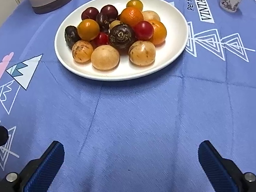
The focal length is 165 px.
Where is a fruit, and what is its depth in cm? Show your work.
Pixel: (114, 35)
Edges: (112, 44), (131, 28)
Apparent size = √((131 - 112)² + (44 - 28)²) = 25 px
Real size ≈ 3.9 cm
Distance from the camera = focal length × real size / apparent size = 165 × 3.9 / 25 = 25.7 cm
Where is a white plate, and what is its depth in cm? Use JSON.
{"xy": [175, 49], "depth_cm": 26.3}
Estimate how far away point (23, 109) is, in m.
0.259
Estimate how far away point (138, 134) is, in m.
0.227
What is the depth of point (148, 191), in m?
0.190
